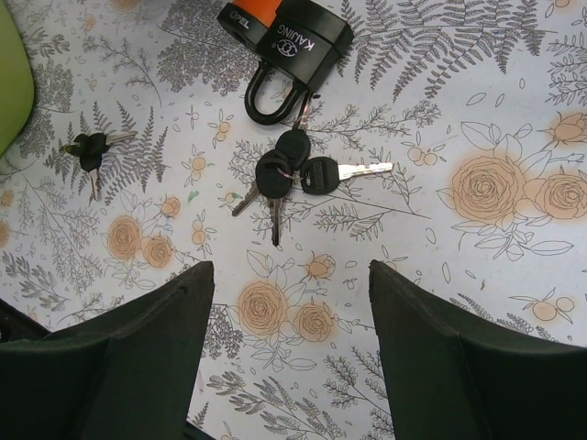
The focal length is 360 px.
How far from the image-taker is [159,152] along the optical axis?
31.4cm

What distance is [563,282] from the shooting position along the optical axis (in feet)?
0.661

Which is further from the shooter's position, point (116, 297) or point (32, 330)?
point (32, 330)

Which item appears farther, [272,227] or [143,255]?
[143,255]

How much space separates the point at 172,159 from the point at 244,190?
0.076 metres

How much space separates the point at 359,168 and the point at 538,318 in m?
0.139

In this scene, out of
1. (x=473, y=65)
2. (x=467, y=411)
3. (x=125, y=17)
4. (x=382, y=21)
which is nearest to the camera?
(x=467, y=411)

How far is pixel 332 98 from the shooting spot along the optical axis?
26.0 cm

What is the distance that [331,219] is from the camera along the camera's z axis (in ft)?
0.830

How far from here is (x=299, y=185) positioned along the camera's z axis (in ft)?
0.865

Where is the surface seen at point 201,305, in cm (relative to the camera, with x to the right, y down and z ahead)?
(-3.3, 3.0, 13.0)

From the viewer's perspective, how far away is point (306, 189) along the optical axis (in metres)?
0.256

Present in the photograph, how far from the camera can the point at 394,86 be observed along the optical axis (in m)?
0.245

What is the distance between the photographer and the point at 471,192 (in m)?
0.222

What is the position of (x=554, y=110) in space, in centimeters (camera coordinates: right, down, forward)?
(15.3, -6.7, 21.0)

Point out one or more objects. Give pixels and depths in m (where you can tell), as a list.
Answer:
- black padlock (301, 44): 0.244 m
- orange padlock (249, 12)

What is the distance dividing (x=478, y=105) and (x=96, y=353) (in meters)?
0.242

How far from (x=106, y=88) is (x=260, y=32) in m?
0.176
